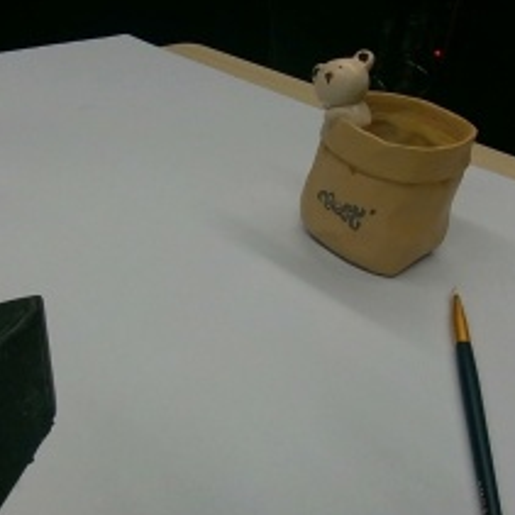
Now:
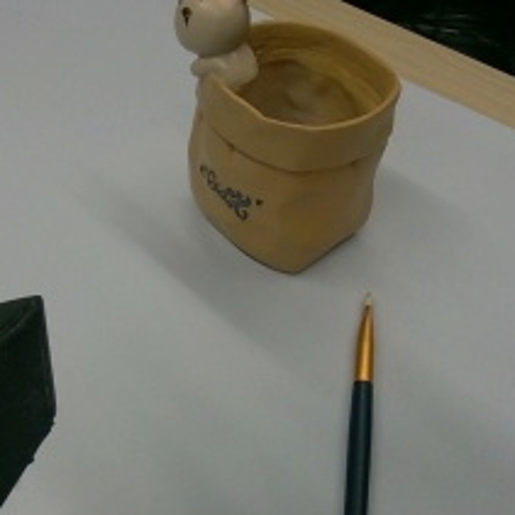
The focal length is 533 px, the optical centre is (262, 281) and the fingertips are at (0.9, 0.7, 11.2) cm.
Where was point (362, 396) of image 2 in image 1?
[465, 353]
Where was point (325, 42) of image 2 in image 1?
[411, 107]
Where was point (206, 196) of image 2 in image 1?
[321, 217]
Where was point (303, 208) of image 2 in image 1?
[406, 217]
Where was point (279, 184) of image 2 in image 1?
[391, 194]
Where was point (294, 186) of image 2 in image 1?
[402, 196]
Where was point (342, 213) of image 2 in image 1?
[431, 226]
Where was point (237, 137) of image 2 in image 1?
[361, 160]
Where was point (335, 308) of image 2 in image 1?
[426, 301]
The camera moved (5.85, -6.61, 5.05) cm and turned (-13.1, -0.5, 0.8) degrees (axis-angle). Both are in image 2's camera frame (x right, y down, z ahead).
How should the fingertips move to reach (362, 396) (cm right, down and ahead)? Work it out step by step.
Match in image 1: (465, 353)
Lens distortion: small
With the camera's turn undone = (465, 353) rotated by (13.1, 0.5, -0.8) degrees = (470, 228)
Parallax in y = 228 − 396 = -168 px
Pixels from centre = 228 − 281 = -53 px
Depth = (focal length × move down − pixels from centre × move ahead) / parallax = (533 × (-6.61) − (-53) × 5.05) / (-168) = (-3523.13 − (-267.65)) / (-168) = -3255.48 / (-168) = 19.4 cm
Right of the camera = (x − centre x) × depth / focal length = (362 − 262) × 19.4 / 533 = 3.6 cm
Down from the camera = (y − centre y) × depth / focal length = (396 − 281) × 19.4 / 533 = 4.2 cm
Offset = (right, down, depth) − fingertips = (3.6, 4.2, 19.4) − (0.9, 0.7, 11.2) = (2.7, 3.5, 8.2) cm
Between the fingers? no
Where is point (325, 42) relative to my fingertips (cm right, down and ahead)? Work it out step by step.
Match in image 1: (411, 107)
Lens distortion: small
With the camera's turn undone = (411, 107) rotated by (13.1, 0.5, -0.8) degrees = (429, -45)
Parallax in x = 429 − 325 = 104 px
Pixels from centre = 429 − 262 = 167 px
Depth = (focal length × move right − pixels from centre × move ahead) / parallax = (533 × 5.85 − 167 × 5.05) / 104 = (3118.05 − 843.35) / 104 = 2274.7 / 104 = 21.9 cm
Right of the camera = (x − centre x) × depth / focal length = (325 − 262) × 21.9 / 533 = 2.6 cm
Down from the camera = (y − centre y) × depth / focal length = (42 − 281) × 21.9 / 533 = -9.8 cm
Offset = (right, down, depth) − fingertips = (2.6, -9.8, 21.9) − (0.9, 0.7, 11.2) = (1.7, -10.5, 10.7) cm
Between the fingers? no
